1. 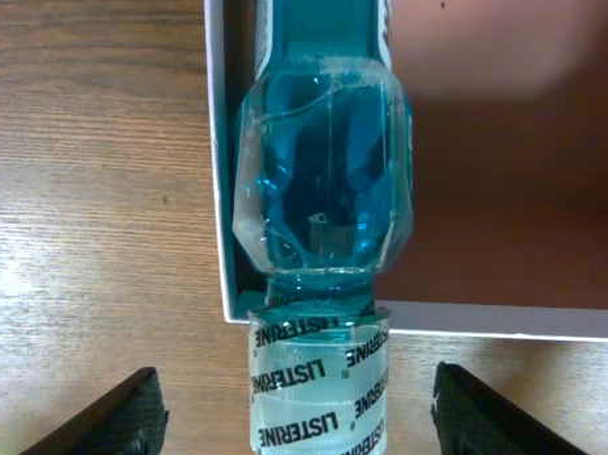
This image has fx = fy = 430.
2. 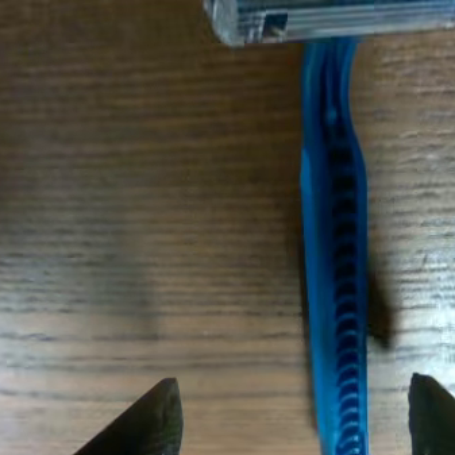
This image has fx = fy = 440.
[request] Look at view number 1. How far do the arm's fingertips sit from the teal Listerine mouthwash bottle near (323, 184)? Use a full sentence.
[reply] The teal Listerine mouthwash bottle near (323, 184) lies roughly 4.6 cm from the fingertips.
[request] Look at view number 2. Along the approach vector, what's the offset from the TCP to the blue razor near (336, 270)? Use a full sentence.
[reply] The fingertips would come level with the blue razor near (336, 270) after a forward move of 0.9 cm.
